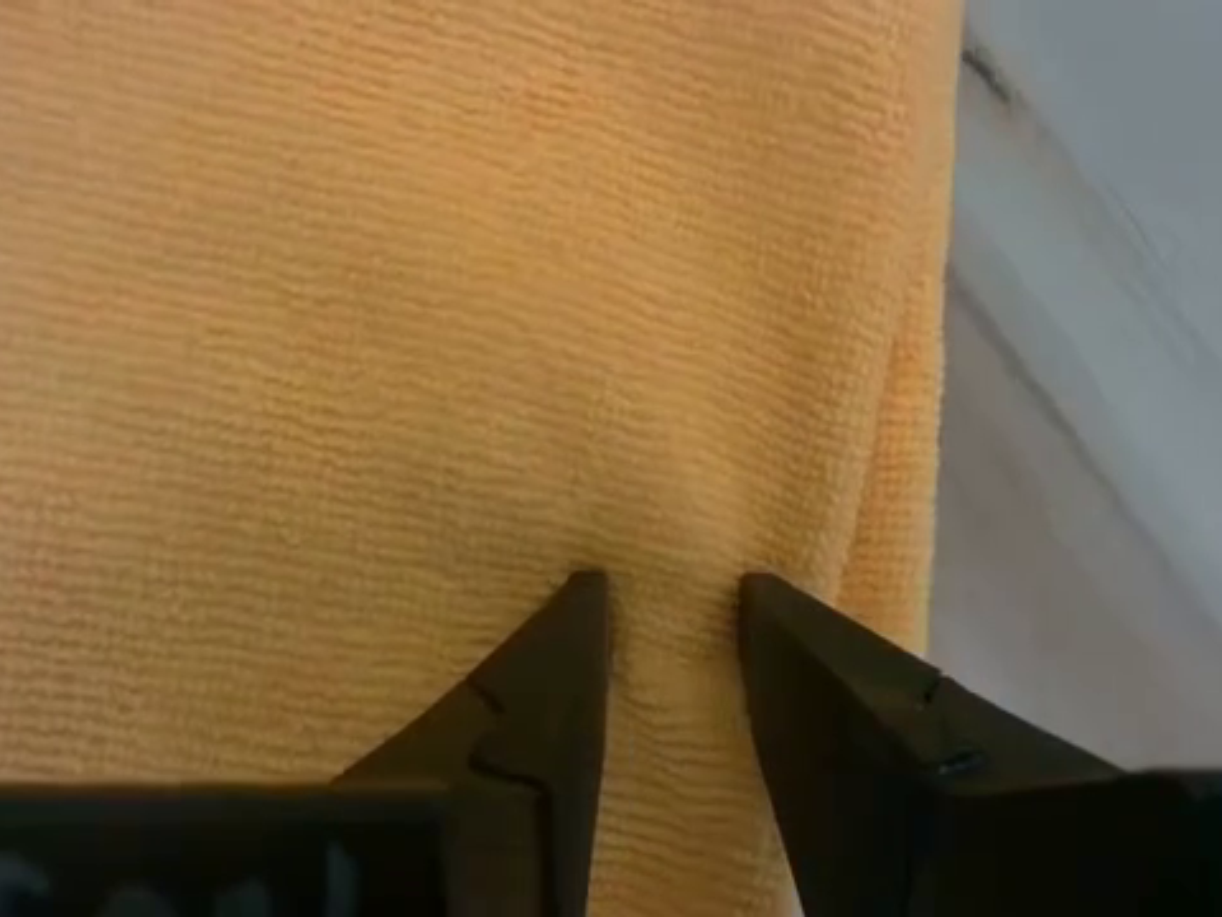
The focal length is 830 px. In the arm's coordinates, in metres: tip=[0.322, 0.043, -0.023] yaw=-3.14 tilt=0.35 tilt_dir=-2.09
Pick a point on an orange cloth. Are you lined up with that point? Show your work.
Orange cloth: pixel (329, 314)
Going straight down, the gripper lands at: (670, 602)
Error right in the picture ≈ -0.043 m
Error up in the picture ≈ 0.037 m
Picture right, in the arm's axes = (cos(yaw), sin(yaw)) = (cos(-3.14), sin(-3.14)) = (-1.000, -0.002)
Picture up, in the arm's axes = (-sin(yaw), cos(yaw)) = (0.002, -1.000)
Move = error right · picture right + error up · picture up = -0.043 · (-1.000, -0.002) + 0.037 · (0.002, -1.000) = (0.043, -0.037) m
New position = tip + move = (0.322, 0.043) + (0.043, -0.037) = (0.365, 0.006) m
Length of the move = √(0.043² + (-0.037)²) = 0.057 m
Lined up (within 0.02 m)? 0.057 ≥ 0.02, so no
